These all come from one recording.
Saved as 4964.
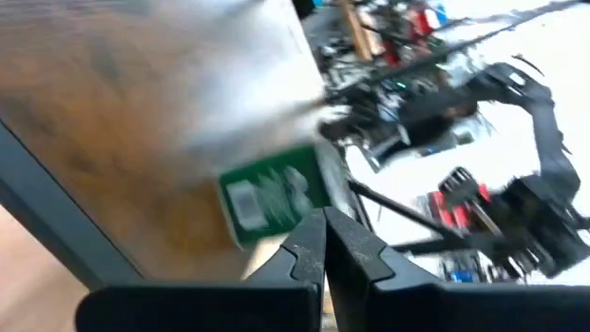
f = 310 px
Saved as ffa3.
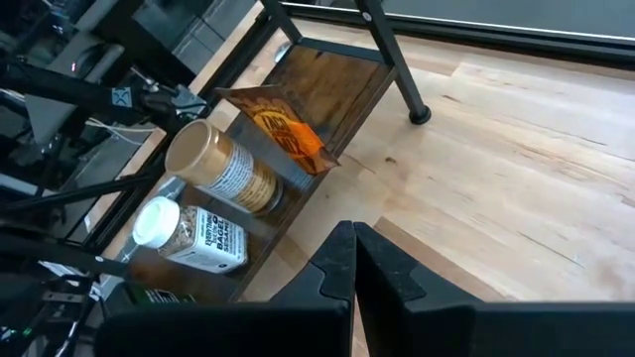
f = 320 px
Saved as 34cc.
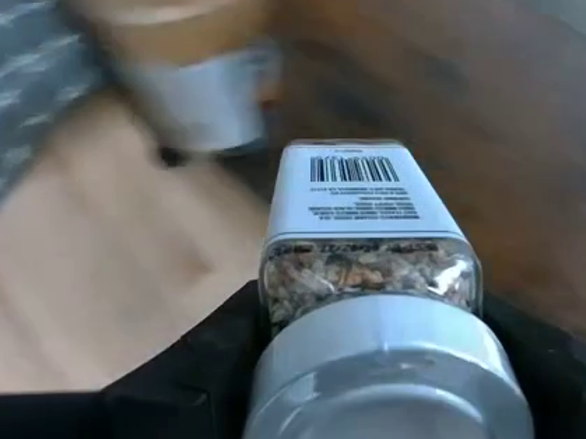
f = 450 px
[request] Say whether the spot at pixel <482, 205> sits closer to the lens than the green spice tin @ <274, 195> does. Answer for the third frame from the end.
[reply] No.
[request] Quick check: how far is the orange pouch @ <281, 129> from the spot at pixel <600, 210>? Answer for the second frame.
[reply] My estimate is 313 mm.
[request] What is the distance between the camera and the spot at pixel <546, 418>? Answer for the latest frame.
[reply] I'd say 63 mm.
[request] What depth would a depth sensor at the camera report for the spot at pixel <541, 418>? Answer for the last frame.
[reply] Its depth is about 64 mm.
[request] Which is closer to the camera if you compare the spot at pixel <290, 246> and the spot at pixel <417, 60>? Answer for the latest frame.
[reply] The spot at pixel <290, 246> sits closer.
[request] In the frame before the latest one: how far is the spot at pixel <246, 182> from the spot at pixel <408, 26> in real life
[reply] ~394 mm
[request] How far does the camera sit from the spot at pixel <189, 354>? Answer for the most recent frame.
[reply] Somewhere near 69 mm.
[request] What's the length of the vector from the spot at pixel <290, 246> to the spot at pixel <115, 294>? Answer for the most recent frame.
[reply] Roughly 301 mm.
